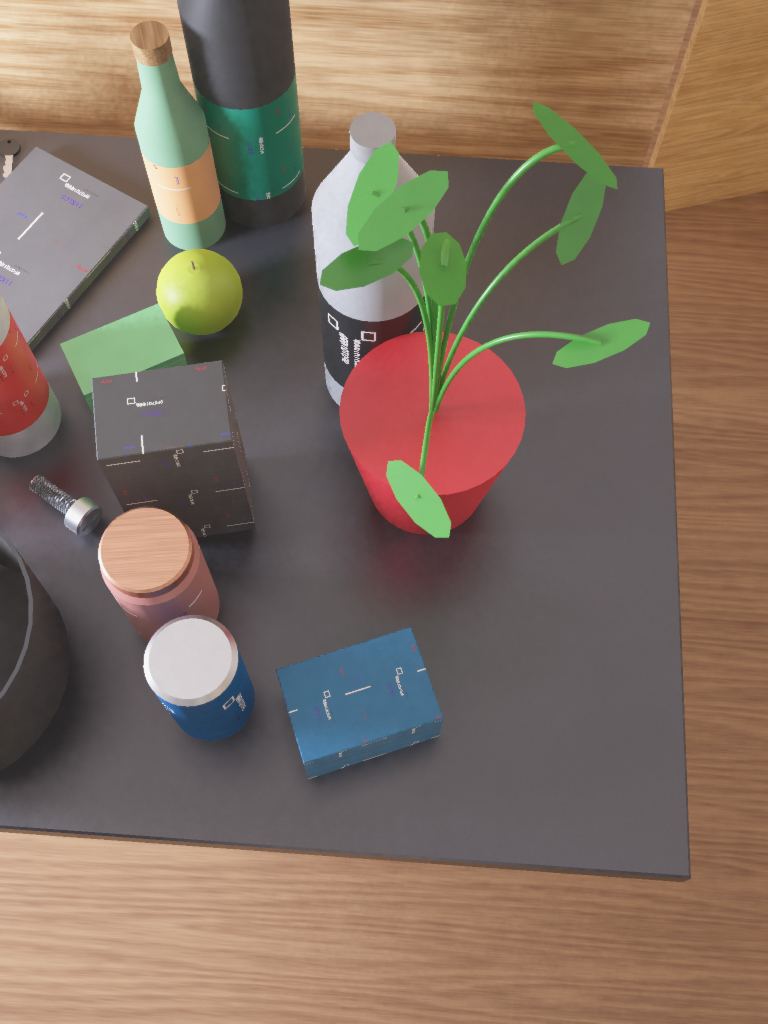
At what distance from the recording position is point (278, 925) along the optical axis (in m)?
1.461

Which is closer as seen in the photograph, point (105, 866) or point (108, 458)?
point (108, 458)

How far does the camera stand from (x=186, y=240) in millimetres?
1045

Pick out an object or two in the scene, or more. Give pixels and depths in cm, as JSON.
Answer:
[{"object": "bottle", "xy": [175, 145], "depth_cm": 93.0}]

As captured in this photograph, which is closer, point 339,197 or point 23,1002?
point 339,197

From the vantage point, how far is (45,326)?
1012 mm

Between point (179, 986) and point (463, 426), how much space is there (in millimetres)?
954

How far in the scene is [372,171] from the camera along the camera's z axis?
64.5 cm

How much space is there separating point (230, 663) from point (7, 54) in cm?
77.5

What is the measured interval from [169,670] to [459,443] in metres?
0.269

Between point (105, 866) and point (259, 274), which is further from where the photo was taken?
point (105, 866)

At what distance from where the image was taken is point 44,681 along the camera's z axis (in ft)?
2.739

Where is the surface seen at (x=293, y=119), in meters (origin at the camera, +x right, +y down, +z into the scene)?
(-0.079, -0.344, 0.974)

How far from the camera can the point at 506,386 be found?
2.803ft

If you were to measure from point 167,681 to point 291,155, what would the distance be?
0.505 meters

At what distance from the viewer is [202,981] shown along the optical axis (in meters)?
1.433

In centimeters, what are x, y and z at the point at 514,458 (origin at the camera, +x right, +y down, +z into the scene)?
(11.4, -4.7, 97.2)

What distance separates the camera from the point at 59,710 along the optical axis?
881 millimetres
